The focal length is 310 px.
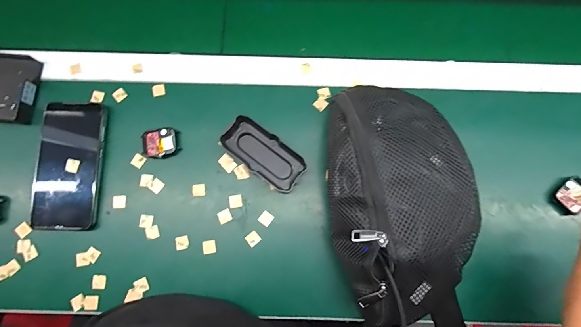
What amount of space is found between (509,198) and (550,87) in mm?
162

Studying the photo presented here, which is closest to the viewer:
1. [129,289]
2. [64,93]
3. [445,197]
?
[445,197]

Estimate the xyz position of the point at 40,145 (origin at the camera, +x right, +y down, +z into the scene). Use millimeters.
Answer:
(-326, -23, 406)

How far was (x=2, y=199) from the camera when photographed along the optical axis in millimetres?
398

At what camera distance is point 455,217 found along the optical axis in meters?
0.305

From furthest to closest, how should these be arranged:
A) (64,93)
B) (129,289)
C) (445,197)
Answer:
(64,93), (129,289), (445,197)

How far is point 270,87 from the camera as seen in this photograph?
43.0cm

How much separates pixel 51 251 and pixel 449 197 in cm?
47.1

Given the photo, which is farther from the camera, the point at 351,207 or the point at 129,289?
the point at 129,289

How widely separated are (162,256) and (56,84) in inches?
11.00

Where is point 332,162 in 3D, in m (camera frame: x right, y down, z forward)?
(0.048, -0.001, 0.358)

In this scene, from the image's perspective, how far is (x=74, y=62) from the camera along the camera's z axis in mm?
440

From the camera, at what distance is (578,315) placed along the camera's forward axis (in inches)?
11.26

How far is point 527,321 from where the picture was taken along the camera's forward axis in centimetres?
37.4

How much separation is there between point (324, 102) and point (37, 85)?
0.389 meters

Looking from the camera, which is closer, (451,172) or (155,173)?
(451,172)

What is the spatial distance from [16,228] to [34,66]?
21.7 cm

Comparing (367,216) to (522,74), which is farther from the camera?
(522,74)

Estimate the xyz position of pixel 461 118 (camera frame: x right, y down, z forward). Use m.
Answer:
(0.237, -0.063, 0.432)

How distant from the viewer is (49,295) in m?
0.383

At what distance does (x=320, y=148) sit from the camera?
0.420m

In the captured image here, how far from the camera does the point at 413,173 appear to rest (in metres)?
0.320

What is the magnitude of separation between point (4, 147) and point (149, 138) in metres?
0.199
